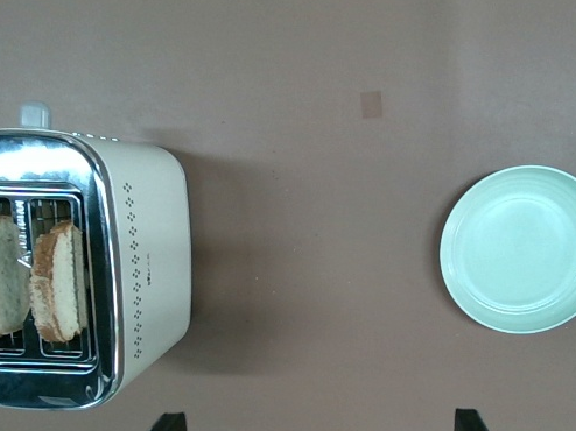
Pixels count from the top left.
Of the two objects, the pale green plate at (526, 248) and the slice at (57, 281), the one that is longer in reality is the pale green plate.
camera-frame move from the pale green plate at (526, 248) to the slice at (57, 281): 43.9 cm to the left, 2.7 cm down and 18.4 cm back
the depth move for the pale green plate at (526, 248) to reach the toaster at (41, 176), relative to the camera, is closer
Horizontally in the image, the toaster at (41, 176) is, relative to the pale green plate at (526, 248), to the left.
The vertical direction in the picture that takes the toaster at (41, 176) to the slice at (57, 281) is down.
